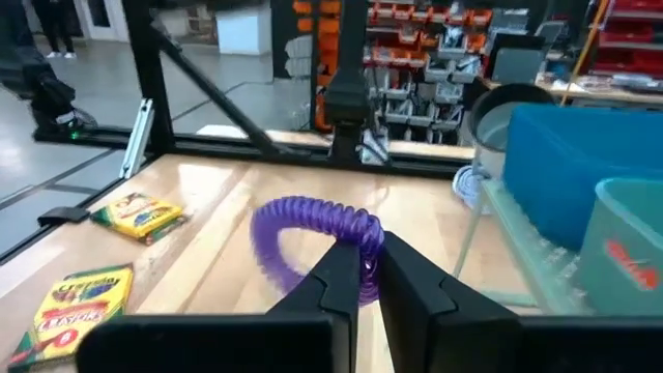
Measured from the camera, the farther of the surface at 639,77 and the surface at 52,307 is the surface at 639,77.
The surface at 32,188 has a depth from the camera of 2.070 m.
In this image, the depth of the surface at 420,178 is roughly 0.626 m.
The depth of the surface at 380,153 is 0.646 m.
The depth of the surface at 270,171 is 0.623 m.
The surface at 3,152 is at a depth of 2.503 m.
